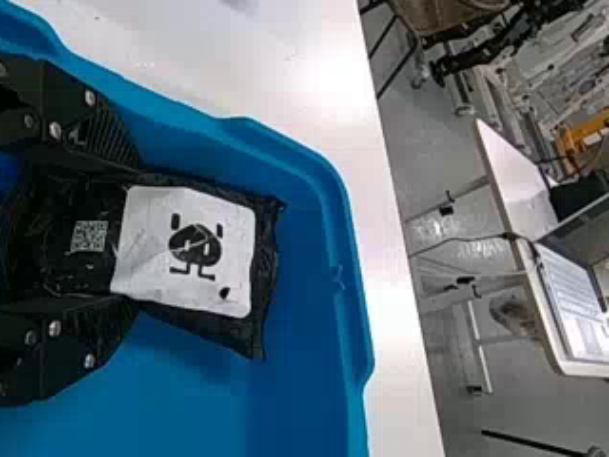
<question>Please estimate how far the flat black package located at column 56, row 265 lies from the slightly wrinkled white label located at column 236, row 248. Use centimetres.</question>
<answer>Roughly 7.5 centimetres.</answer>
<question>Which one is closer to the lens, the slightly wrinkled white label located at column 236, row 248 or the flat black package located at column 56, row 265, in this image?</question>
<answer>Going with the flat black package.</answer>
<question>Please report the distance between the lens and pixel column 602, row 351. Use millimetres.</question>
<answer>991 millimetres, roughly.</answer>
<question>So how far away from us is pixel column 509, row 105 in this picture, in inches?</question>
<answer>Maybe 171.4 inches.</answer>
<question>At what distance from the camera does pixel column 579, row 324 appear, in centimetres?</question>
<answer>It's roughly 93.2 centimetres from the lens.</answer>
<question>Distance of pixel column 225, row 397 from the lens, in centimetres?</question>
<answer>Somewhere near 22.5 centimetres.</answer>
